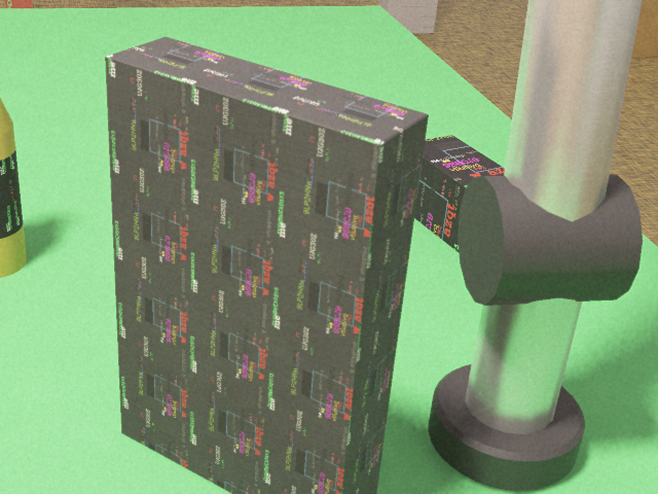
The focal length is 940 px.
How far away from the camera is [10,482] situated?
64.3cm

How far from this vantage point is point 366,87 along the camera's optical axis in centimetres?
136.0

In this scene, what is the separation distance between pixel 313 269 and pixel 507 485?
0.249 meters

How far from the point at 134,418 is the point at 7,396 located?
0.374 ft

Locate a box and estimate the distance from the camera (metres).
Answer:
[257, 267], 0.549 metres

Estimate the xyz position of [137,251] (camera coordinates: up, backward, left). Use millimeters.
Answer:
(-3, -602, 122)

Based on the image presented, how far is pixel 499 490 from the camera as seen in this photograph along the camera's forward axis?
0.672 meters

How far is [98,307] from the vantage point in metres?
0.831

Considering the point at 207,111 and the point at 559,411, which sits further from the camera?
the point at 559,411

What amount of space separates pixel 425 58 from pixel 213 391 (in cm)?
99.2

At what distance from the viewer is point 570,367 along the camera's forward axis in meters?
0.806

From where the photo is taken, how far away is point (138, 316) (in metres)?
0.628

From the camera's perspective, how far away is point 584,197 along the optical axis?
23.08 inches

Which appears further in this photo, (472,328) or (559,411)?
(472,328)

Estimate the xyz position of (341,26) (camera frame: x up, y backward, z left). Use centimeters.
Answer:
(37.7, -161.2, -2.2)

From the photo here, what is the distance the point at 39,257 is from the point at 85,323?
0.122 metres

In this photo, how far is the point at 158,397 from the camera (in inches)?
25.61

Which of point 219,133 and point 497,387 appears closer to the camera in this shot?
point 219,133
